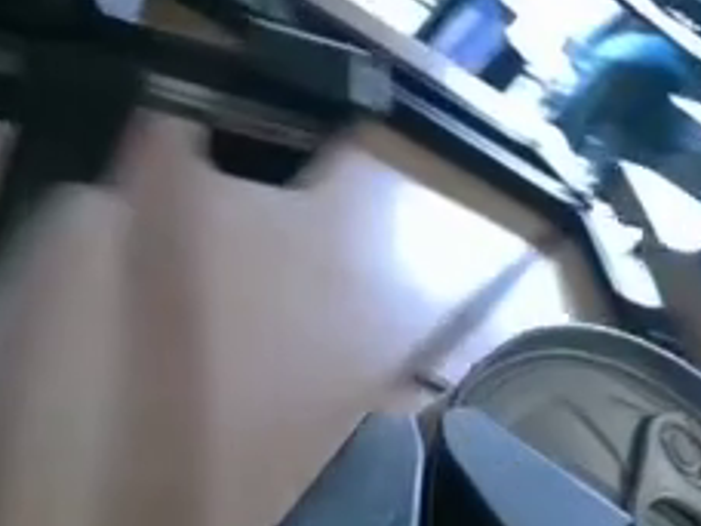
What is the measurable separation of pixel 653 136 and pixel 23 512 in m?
3.054

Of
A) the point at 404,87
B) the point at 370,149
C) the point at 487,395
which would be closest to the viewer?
the point at 487,395

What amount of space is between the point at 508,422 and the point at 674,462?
22 mm

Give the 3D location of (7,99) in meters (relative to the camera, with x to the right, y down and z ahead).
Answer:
(-0.079, -0.037, 0.229)

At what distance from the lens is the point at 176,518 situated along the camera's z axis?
338mm

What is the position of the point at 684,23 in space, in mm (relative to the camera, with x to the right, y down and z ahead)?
(990, -712, 2978)

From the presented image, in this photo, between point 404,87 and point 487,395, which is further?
point 404,87

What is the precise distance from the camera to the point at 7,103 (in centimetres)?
22.9

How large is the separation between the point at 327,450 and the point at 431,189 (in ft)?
0.975

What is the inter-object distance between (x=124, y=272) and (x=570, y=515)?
35.1 cm

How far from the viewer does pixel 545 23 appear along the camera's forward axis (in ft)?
9.954

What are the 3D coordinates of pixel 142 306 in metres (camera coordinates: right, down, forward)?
(-0.084, 0.018, 0.404)

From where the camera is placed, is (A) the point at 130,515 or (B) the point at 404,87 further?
(B) the point at 404,87

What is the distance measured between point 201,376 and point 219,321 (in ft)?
0.127

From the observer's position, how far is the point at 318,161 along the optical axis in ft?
0.913

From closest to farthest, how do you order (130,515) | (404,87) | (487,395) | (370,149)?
(487,395) → (130,515) → (370,149) → (404,87)

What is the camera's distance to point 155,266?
42.7 centimetres

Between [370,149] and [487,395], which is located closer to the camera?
[487,395]

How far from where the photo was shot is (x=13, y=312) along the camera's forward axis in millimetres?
356

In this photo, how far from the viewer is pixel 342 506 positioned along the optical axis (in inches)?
3.10

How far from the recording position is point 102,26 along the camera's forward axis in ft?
0.770

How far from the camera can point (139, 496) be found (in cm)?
33.4

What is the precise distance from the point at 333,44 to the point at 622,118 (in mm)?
3026
